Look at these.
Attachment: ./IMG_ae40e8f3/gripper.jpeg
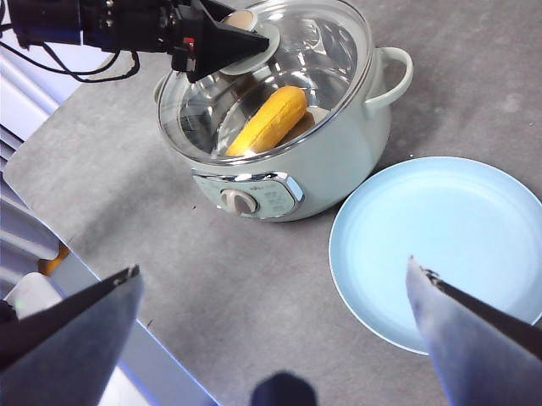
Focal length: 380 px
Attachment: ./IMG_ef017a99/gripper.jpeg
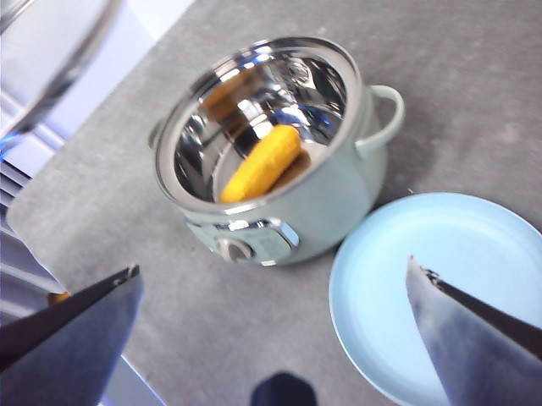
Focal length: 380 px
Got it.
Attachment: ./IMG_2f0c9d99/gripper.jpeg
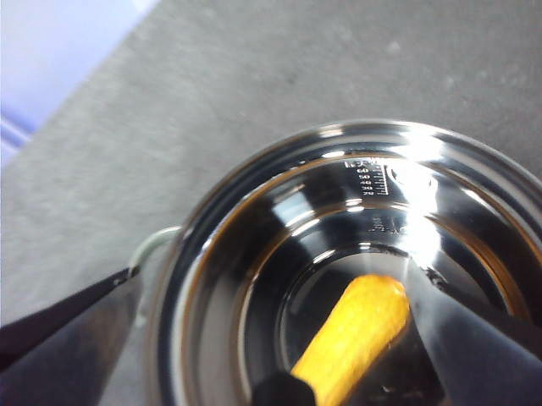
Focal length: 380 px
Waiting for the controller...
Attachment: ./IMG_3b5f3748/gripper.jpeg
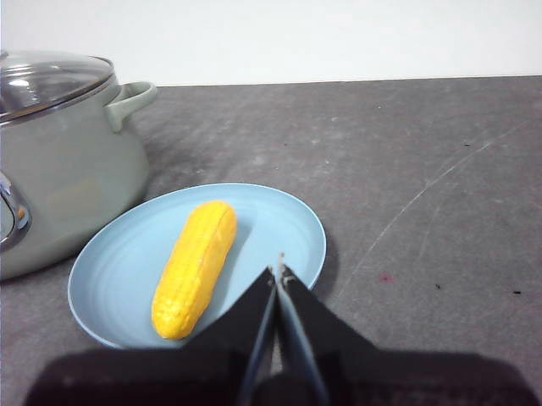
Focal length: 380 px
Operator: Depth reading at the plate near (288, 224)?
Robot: 35 centimetres.
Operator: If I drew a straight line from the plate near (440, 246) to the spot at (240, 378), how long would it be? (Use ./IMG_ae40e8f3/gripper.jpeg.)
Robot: 24 centimetres.
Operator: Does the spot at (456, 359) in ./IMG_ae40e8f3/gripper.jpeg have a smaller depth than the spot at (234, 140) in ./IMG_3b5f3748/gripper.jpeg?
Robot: Yes.
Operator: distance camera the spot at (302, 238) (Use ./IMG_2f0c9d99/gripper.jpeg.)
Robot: 29 centimetres.
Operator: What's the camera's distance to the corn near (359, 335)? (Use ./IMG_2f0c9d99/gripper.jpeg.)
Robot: 23 centimetres.
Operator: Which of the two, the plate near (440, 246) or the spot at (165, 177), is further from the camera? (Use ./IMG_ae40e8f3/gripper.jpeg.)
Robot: The spot at (165, 177).
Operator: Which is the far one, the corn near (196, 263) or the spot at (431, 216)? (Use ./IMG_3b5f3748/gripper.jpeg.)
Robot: The spot at (431, 216).
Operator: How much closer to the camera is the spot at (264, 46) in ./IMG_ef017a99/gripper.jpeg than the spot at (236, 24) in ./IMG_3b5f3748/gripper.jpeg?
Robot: 26 centimetres.
